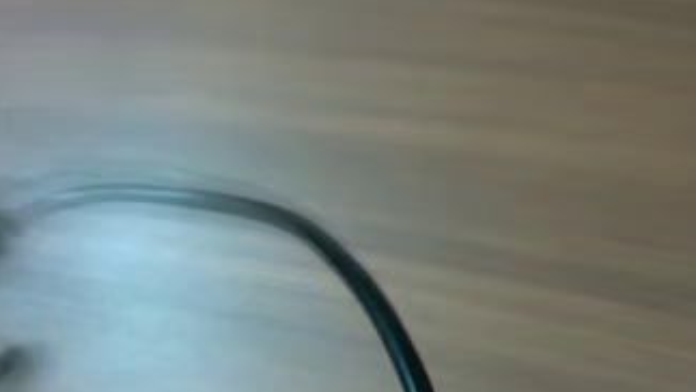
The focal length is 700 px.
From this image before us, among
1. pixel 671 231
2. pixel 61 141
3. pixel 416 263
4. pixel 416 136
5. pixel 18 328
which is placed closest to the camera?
pixel 671 231

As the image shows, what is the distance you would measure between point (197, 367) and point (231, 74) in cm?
14.4

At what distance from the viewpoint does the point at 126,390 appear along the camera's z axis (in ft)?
1.016

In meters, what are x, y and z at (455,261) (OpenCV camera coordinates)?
(0.045, 0.027, 0.288)

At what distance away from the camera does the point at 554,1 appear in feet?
1.054

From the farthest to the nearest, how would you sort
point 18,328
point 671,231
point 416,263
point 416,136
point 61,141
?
point 61,141 > point 18,328 > point 416,136 > point 416,263 > point 671,231

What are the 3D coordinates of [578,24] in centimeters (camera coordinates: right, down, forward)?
(10.7, -7.9, 31.3)

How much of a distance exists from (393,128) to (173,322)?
0.129 m

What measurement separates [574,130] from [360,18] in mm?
122

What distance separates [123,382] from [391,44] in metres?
0.194

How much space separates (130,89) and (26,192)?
0.071 m

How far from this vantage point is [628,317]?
25.8 centimetres

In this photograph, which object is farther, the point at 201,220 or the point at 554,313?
the point at 201,220

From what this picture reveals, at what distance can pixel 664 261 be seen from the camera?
262mm

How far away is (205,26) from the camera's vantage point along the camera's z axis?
1.235ft

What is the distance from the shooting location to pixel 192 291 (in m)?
0.319

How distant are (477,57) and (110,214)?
0.617 ft

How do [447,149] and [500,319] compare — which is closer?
[500,319]

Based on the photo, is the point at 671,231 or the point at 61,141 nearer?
the point at 671,231

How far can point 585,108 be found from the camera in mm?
296

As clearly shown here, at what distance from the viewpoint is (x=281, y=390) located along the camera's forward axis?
28.9 centimetres

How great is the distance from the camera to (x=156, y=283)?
326 mm

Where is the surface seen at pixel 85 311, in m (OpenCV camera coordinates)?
(-0.117, 0.052, 0.331)
